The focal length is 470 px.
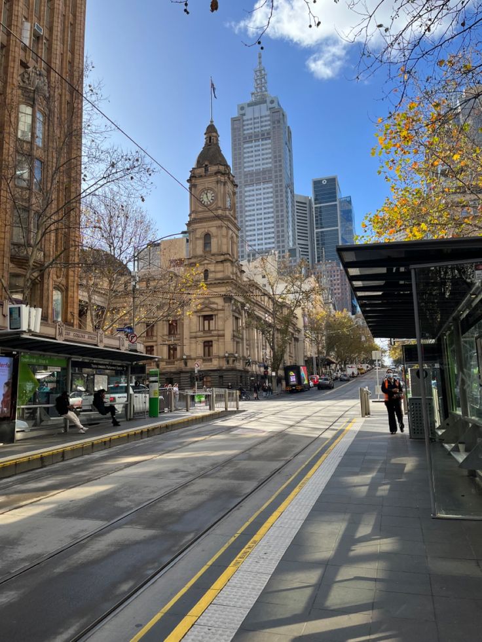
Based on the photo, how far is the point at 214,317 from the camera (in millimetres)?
60688

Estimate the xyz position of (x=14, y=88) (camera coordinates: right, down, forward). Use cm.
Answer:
(-1087, -1120, 2264)

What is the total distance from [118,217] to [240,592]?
2124cm

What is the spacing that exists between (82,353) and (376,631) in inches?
578

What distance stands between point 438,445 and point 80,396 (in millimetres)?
12260

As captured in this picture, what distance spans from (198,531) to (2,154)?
20.9 metres

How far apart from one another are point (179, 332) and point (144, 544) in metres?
57.8

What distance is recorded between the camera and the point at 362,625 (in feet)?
11.3

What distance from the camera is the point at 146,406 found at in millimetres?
22312

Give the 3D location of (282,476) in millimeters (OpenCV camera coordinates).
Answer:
(793, 2961, 8992)

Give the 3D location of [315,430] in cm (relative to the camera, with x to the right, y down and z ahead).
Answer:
(254, 373, 1609)

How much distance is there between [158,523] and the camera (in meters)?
6.31

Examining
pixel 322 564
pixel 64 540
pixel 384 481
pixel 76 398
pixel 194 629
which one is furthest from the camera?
pixel 76 398

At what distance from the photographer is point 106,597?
4.14 m

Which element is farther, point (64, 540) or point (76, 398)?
point (76, 398)

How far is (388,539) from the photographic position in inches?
208

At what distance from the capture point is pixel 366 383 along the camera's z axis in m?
68.5

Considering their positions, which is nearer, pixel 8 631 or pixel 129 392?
pixel 8 631

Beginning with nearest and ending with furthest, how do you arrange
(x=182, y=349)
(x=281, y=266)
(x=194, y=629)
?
(x=194, y=629), (x=281, y=266), (x=182, y=349)

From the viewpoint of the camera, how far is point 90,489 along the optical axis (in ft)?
27.7

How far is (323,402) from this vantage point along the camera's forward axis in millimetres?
33406

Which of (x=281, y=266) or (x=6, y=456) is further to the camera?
(x=281, y=266)

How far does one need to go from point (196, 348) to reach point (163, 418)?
4012cm
